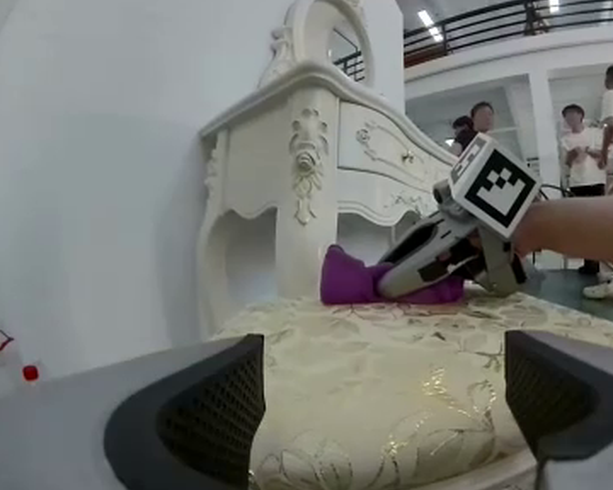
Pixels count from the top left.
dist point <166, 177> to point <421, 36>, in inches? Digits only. 174.4
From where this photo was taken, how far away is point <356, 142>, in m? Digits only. 0.416
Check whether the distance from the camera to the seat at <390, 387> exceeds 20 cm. No.
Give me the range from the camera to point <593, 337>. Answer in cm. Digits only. 10.5
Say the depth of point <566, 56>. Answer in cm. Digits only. 138.2
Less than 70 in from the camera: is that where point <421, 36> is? No.
